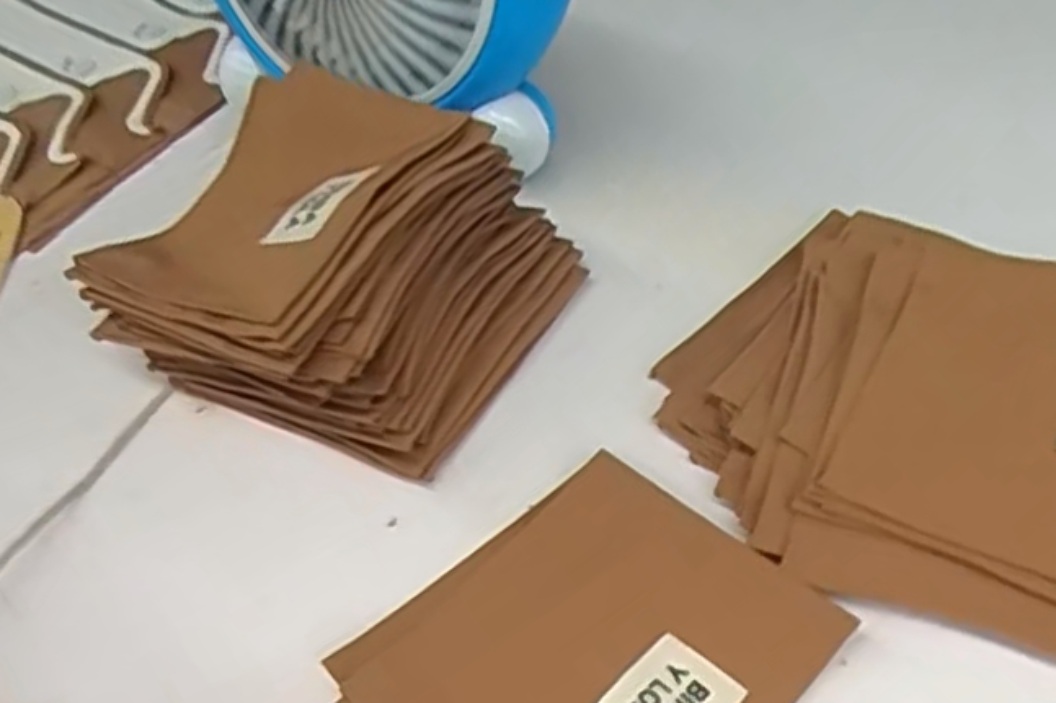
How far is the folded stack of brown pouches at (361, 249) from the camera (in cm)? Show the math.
Opposite edges: (252, 91), (551, 325)
Physical span ≈ 19.6 cm
Apparent span = √((551 - 252)² + (325 - 91)²) = 380 px
Focal length ≈ 1010 px
Depth = focal length · physical span / apparent span = 1010 · 19.6 / 380 = 52.1 cm
